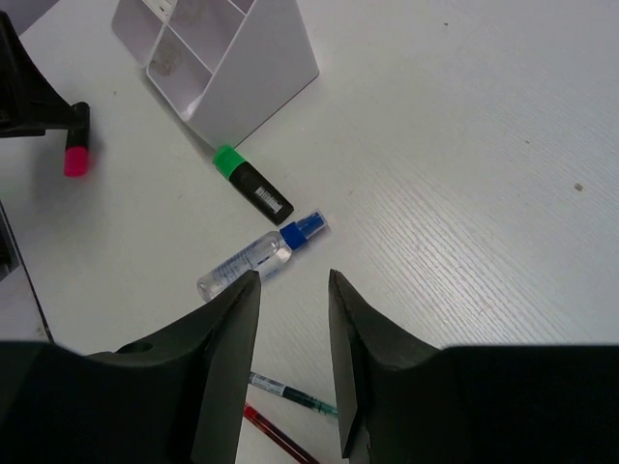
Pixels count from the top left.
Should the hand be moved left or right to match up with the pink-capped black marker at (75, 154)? Left.
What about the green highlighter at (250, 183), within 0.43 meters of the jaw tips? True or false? True.
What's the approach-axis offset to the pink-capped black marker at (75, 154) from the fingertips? Approx. 0.285 meters.
